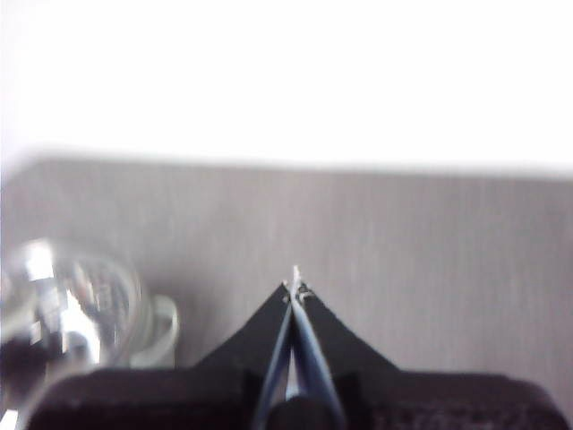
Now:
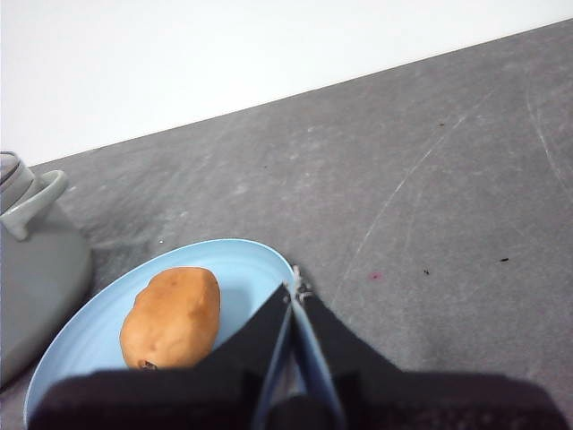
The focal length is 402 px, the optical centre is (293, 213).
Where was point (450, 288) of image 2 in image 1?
out of view
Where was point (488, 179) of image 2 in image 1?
hidden
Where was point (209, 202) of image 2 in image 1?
hidden
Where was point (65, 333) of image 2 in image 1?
out of view
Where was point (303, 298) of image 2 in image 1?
on the gripper
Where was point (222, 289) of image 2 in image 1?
hidden
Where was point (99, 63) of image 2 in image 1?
[184, 95]
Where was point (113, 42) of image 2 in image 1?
[202, 83]
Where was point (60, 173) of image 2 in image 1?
[175, 314]
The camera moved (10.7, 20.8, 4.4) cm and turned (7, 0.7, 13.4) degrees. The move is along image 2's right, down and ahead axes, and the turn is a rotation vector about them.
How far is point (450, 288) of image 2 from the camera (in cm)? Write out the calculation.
Match in image 1: out of view, so can't triangulate
Estimated depth ≈ 27.9 cm
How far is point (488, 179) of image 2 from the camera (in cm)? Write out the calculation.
Match in image 1: hidden, so can't triangulate
Estimated depth ≈ 36.4 cm
